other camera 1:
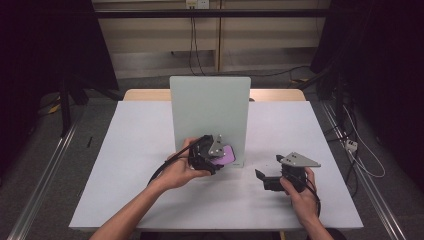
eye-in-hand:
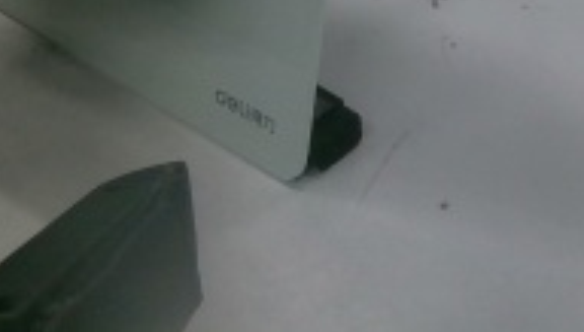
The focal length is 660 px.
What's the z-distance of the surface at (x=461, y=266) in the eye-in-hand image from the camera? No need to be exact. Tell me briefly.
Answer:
The depth is 144 mm.
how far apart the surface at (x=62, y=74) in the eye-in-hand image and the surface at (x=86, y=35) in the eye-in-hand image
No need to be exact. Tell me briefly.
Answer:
The distance is about 15 mm.
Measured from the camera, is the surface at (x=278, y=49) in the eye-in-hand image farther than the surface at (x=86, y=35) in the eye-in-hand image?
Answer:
No.
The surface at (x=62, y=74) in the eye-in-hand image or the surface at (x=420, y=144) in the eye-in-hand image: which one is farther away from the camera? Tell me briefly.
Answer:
The surface at (x=62, y=74) in the eye-in-hand image is further.
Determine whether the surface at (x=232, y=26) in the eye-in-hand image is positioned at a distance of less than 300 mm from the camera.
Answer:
Yes.
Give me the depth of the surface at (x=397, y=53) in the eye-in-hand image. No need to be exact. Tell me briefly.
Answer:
The camera is 201 mm from the surface at (x=397, y=53) in the eye-in-hand image.
